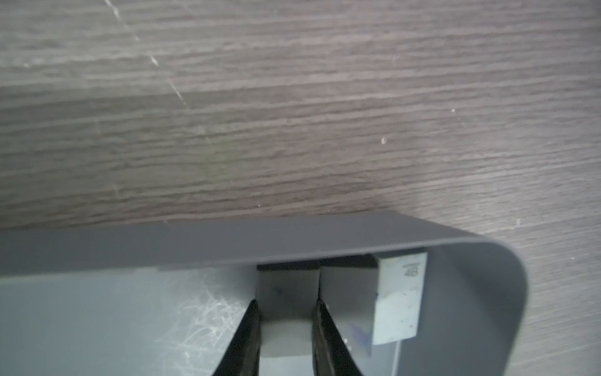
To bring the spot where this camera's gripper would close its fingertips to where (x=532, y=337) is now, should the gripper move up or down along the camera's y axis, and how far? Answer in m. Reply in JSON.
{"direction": "down", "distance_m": 0.039}

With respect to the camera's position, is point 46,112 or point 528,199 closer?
point 46,112

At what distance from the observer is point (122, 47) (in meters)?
0.071

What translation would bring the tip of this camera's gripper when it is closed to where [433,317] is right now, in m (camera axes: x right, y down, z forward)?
(0.067, 0.006, 0.004)

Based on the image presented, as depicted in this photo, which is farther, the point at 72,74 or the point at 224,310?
the point at 224,310

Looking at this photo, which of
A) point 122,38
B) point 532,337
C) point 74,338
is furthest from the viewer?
point 532,337

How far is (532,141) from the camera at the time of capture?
0.102 metres

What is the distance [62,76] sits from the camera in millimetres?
71

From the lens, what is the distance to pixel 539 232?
116mm

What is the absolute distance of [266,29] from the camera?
2.99 inches

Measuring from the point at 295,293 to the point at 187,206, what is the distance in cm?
5.5

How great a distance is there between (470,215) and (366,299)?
69 mm

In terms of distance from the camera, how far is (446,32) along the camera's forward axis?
0.278ft

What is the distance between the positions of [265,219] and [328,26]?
2.90 inches

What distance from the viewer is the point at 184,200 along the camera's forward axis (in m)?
0.086

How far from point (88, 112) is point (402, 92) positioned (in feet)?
0.393

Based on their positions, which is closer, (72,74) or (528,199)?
(72,74)

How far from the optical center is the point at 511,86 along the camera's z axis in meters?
0.094

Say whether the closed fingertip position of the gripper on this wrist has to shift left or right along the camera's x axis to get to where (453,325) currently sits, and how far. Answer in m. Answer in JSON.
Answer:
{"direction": "right", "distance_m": 0.071}

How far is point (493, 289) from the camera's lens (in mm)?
75

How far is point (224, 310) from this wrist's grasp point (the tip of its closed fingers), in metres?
0.031

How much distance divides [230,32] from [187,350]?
0.129m

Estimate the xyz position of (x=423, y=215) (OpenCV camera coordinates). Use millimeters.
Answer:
(66, 12, 104)

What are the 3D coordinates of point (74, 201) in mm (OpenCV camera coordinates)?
(-83, 4, 81)

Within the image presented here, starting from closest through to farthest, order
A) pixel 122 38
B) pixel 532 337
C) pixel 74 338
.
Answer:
1. pixel 122 38
2. pixel 74 338
3. pixel 532 337

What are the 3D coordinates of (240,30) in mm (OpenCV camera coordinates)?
(-18, -53, 75)
